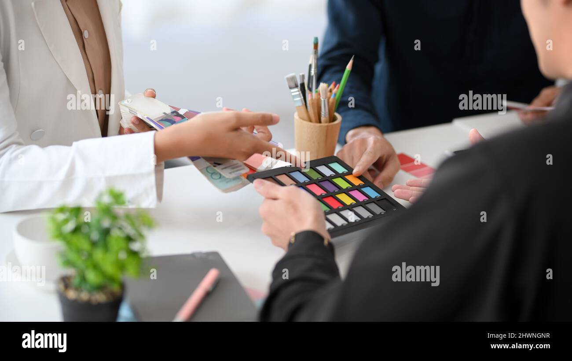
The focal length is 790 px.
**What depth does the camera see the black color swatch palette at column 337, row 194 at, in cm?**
114.9 cm

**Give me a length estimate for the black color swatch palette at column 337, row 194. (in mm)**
213 mm

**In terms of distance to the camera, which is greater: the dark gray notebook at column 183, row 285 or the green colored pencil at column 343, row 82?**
the green colored pencil

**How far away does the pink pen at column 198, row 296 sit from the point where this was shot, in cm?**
94.5 cm

